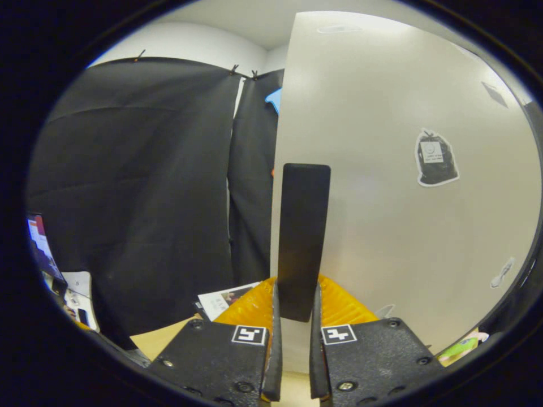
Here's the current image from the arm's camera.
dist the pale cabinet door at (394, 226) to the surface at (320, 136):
4.5 inches
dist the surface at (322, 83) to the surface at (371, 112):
2.6 inches
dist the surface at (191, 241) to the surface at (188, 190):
10.8 inches
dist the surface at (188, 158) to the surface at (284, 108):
31.2 inches
